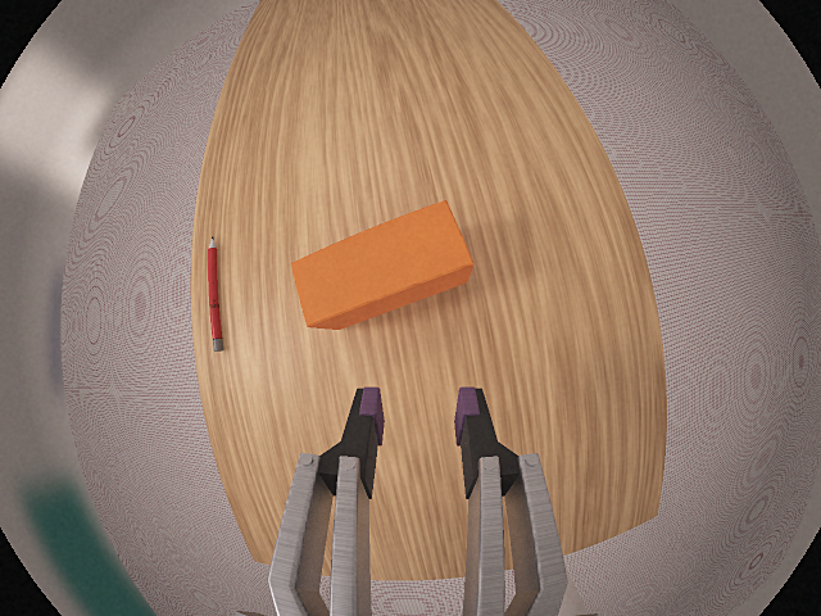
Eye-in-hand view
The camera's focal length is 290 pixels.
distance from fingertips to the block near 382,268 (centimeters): 9.5
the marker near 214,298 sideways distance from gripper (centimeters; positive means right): -21.9
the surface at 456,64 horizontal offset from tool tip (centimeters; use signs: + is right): 4.6
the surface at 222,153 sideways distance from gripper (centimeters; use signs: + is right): -27.0
